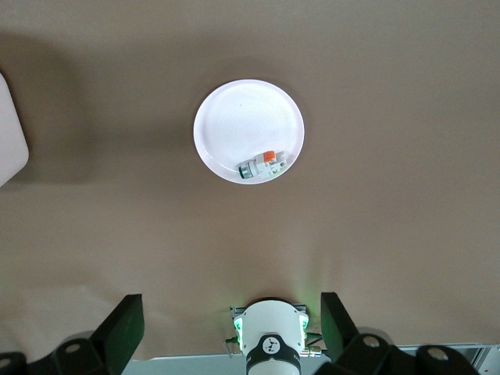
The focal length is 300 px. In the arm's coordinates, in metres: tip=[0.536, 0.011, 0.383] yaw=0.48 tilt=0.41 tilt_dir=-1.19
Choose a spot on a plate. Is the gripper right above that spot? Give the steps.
Plate: pixel (248, 117)
Where the gripper would land: (251, 106)
Offset right in the image ~ -0.005 m
Offset up in the image ~ -0.018 m
Image right, in the arm's axes = (cos(yaw), sin(yaw)) = (cos(0.48), sin(0.48)) = (0.887, 0.462)
Image up, in the arm's axes = (-sin(yaw), cos(yaw)) = (-0.462, 0.887)
Move = offset right * image right + offset up * image up = -0.005 * (0.887, 0.462) + (-0.018) * (-0.462, 0.887) = (0.004, -0.018) m
Target = tip + move = (0.536, 0.011) + (0.004, -0.018) = (0.540, -0.007) m
Distance to move = sqrt(0.004**2 + (-0.018)**2) = 0.018 m
Lined up (within 0.02 m)? 0.018 < 0.02, so yes
